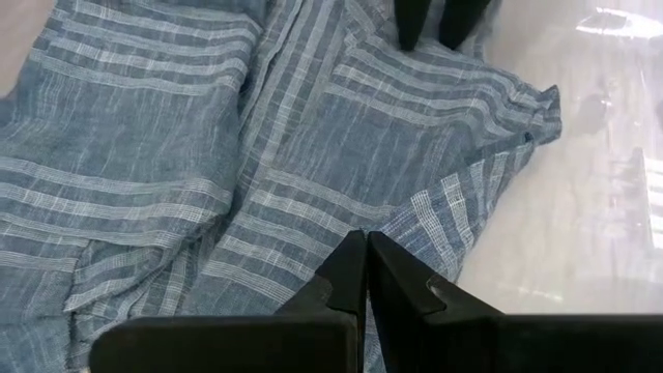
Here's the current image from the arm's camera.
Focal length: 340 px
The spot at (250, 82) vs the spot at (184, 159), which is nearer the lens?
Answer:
the spot at (184, 159)
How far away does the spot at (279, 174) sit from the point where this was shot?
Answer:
about 8.0 in
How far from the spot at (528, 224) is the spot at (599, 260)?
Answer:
about 1.9 in
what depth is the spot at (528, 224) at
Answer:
about 8.7 in
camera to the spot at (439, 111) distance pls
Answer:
about 8.6 in
